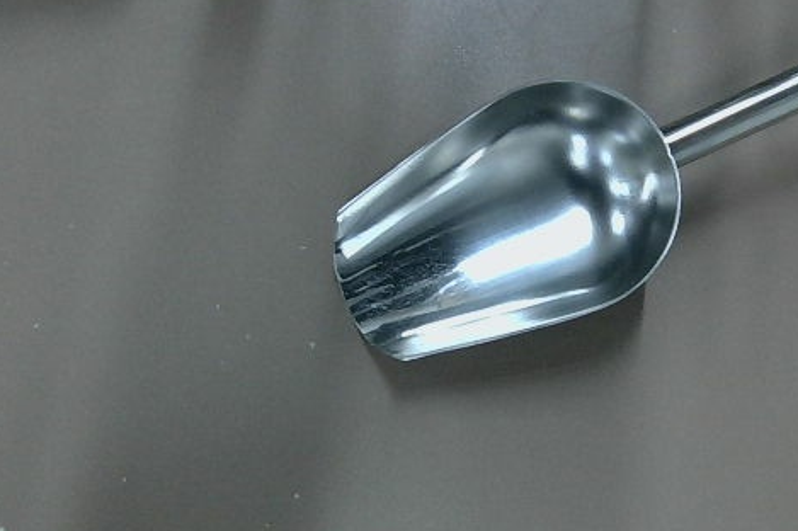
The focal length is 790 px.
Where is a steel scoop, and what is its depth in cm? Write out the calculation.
Pixel: (514, 218)
Opposite edges: (577, 82), (641, 288)
Size in the image = sqrt((641 - 577)**2 + (288 - 82)**2) = 216 px
Real size ~ 9.0 cm
Depth = focal length * real size / size in the image = 790 * 9.0 / 216 = 32.9 cm
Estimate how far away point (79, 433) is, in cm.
32.7
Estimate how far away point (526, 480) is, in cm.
34.0
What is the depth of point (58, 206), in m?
0.341
